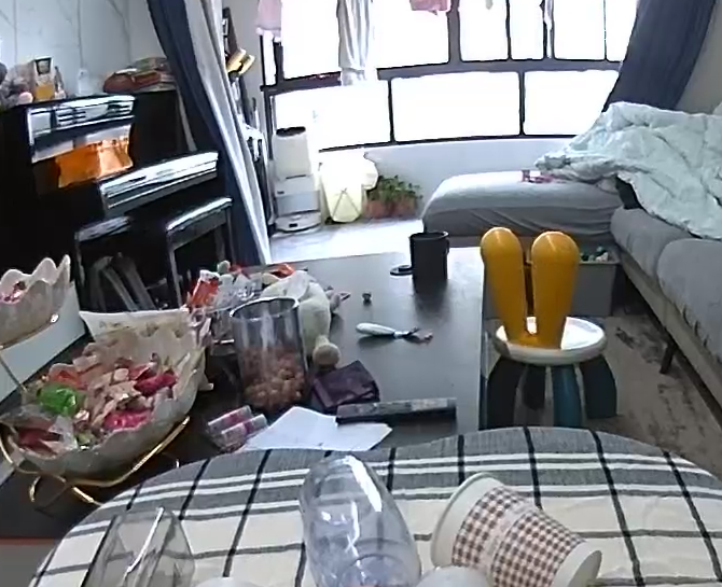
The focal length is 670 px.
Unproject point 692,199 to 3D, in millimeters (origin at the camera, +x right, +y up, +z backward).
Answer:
(1023, 350, -1940)

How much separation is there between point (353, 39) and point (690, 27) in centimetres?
217.0

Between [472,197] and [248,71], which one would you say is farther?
[248,71]

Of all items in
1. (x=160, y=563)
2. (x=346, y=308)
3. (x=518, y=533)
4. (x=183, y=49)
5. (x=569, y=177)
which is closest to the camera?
(x=518, y=533)

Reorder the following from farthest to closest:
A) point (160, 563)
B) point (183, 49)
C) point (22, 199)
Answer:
1. point (183, 49)
2. point (22, 199)
3. point (160, 563)

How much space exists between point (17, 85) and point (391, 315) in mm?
2064

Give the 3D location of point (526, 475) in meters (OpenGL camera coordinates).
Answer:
(0.135, -0.149, -0.519)

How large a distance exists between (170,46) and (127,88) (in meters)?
0.336

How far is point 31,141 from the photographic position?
2.287 metres

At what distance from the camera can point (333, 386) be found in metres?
0.945

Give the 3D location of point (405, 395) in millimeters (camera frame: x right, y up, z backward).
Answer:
(62, -142, -912)

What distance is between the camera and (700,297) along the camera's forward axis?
4.369 feet

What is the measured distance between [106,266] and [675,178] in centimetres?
209.8

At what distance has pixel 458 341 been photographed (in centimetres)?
110.1

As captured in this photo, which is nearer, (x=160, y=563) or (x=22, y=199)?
(x=160, y=563)

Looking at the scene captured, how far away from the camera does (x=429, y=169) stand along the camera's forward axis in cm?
480.9

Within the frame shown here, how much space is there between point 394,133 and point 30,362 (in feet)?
10.777

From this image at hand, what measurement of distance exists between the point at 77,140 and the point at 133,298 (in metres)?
0.769

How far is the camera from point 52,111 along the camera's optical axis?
2.438 m

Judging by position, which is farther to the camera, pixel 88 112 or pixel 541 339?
pixel 88 112

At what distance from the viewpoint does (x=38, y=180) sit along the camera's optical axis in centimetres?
232.9

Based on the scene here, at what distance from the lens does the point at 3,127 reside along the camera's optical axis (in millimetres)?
2253

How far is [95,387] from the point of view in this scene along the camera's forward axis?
2.843 feet
